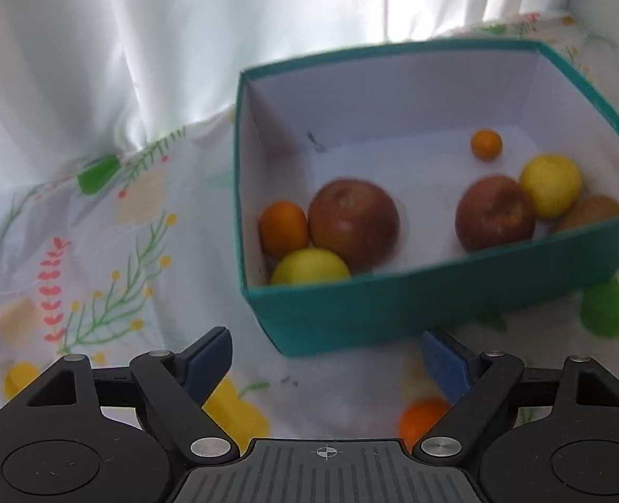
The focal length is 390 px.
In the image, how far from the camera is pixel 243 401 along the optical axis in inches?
10.21

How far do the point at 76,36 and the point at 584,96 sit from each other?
462 mm

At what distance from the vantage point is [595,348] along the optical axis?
236 millimetres

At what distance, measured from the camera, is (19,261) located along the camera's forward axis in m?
0.343

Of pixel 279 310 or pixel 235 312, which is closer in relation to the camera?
pixel 279 310

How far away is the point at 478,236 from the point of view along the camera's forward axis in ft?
0.869

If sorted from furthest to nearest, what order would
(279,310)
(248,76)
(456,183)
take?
(456,183) > (248,76) > (279,310)

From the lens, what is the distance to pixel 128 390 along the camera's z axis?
87mm

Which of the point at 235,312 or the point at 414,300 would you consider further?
the point at 235,312

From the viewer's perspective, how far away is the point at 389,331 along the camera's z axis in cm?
25.0

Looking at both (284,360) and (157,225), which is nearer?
(284,360)

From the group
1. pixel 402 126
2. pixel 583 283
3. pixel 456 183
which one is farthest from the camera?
pixel 402 126

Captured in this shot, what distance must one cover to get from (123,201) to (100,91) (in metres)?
0.122

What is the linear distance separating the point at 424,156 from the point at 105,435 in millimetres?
358

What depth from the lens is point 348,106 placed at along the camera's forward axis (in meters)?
0.341

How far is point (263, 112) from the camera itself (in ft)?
1.094

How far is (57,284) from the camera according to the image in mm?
334

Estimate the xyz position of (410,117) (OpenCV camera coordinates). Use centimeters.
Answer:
(9.7, -13.0, 35.6)

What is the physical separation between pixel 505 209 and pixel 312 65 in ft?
0.632

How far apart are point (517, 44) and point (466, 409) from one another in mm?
350

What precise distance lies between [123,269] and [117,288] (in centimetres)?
2.0

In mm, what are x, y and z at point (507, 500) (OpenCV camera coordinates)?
(30, 38, 45)

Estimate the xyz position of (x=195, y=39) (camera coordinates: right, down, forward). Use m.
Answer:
(-0.120, -0.217, 0.350)
